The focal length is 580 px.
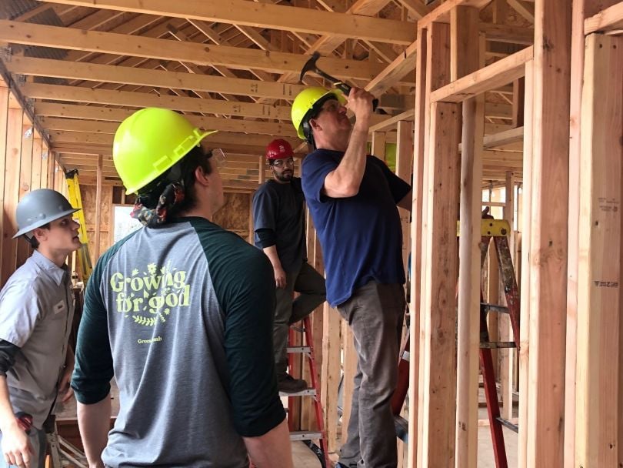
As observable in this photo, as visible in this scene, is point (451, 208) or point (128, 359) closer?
point (128, 359)

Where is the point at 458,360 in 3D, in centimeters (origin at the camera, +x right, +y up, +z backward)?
(67, -57, -262)

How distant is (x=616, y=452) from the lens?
167 cm

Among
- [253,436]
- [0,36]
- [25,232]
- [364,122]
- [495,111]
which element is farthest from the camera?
[495,111]

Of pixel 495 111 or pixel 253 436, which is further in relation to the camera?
pixel 495 111

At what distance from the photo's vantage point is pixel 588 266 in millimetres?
1657

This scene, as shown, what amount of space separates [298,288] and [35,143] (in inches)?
155

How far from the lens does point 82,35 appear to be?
3.56 metres

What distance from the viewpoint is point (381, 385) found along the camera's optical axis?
2.25m

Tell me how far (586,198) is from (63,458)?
376 cm

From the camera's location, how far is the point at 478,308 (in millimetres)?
2643

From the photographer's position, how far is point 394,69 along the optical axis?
347 centimetres

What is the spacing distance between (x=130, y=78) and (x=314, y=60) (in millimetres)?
2179

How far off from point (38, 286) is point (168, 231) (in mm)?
1535

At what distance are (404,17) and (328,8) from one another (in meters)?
0.95

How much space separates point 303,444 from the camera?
5777mm

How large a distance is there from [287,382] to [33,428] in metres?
1.77

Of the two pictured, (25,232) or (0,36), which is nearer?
(25,232)

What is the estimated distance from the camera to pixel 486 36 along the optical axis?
113 inches

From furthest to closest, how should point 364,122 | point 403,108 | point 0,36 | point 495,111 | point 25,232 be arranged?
1. point 495,111
2. point 403,108
3. point 0,36
4. point 25,232
5. point 364,122

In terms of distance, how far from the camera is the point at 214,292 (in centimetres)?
125

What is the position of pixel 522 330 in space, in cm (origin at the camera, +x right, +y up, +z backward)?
(70, -32, -191)

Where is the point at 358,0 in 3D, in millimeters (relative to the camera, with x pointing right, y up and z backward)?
(266, 1314, -3264)
